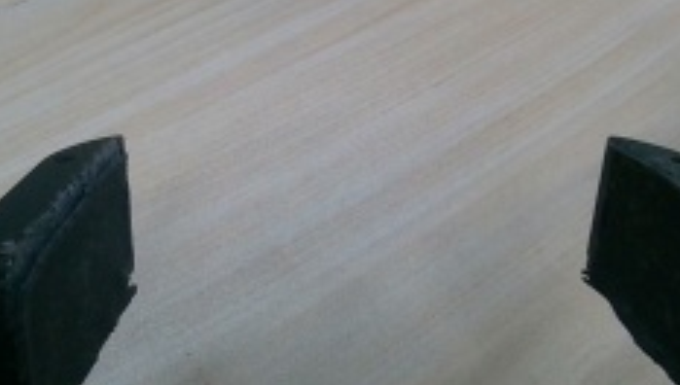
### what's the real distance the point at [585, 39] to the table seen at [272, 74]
90 mm.

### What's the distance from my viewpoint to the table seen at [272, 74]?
167 mm.

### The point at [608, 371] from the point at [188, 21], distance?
135 mm.

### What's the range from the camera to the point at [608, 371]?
133 mm.

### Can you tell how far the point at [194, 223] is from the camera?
143 mm.

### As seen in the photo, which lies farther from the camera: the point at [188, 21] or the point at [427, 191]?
The point at [188, 21].

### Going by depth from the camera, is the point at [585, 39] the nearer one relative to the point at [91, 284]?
No.

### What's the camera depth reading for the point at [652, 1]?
193 mm.

